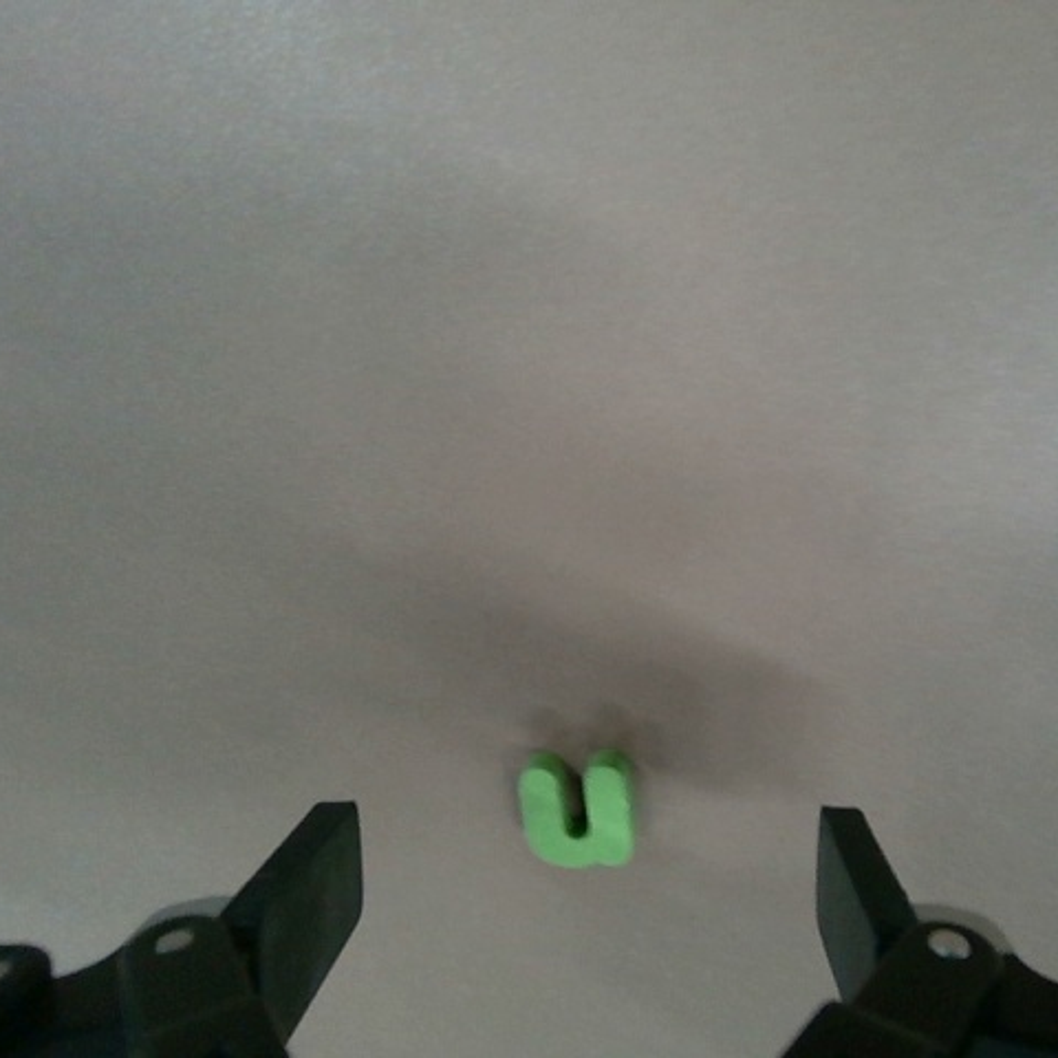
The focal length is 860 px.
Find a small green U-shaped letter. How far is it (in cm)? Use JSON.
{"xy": [578, 825], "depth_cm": 18.9}
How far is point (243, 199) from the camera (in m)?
0.17
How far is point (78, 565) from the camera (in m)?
0.19
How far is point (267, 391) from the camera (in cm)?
17.6
